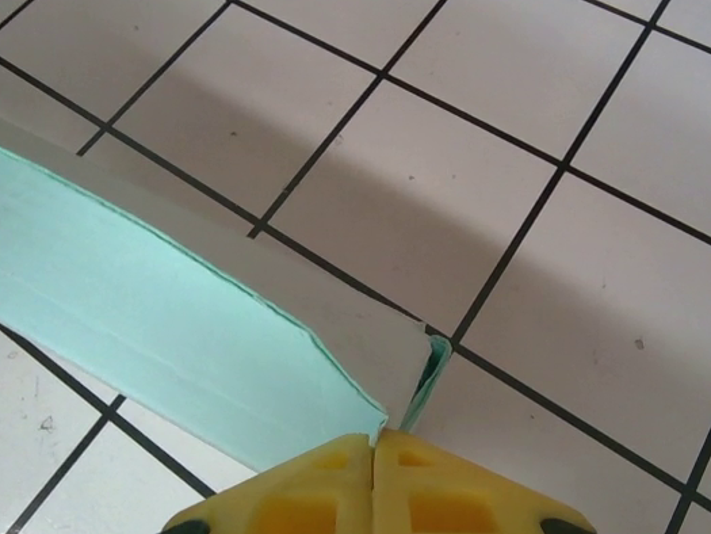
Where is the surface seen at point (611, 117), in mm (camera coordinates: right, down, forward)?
(123, -72, 254)

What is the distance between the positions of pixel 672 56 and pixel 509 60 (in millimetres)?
81

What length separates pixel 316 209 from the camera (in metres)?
0.24

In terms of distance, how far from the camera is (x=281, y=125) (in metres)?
0.26

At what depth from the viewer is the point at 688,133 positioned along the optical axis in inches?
9.77

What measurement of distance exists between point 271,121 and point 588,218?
0.510ft

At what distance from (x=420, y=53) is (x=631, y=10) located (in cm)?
11.4

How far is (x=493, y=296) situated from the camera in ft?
0.74

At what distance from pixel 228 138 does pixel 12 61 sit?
0.441 ft

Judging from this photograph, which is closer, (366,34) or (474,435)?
(474,435)

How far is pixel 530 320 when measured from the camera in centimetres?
21.9

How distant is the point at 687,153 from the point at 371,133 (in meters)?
0.15

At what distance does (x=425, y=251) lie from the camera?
0.766ft

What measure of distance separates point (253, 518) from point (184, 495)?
15.4 centimetres

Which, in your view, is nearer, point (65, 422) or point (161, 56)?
point (65, 422)

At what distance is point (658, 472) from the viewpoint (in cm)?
19.6

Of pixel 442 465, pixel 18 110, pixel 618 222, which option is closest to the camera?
pixel 442 465

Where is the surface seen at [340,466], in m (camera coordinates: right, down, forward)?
(-0.002, 0.030, 0.079)

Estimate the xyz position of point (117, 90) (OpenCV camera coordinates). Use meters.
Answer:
(-0.123, -0.091, 0.276)

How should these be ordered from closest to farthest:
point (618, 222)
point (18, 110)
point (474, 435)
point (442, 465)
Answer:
point (442, 465) < point (474, 435) < point (618, 222) < point (18, 110)

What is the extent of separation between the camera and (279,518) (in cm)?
7.2

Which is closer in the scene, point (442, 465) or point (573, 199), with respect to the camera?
point (442, 465)

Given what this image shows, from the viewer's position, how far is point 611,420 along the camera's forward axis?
203 mm
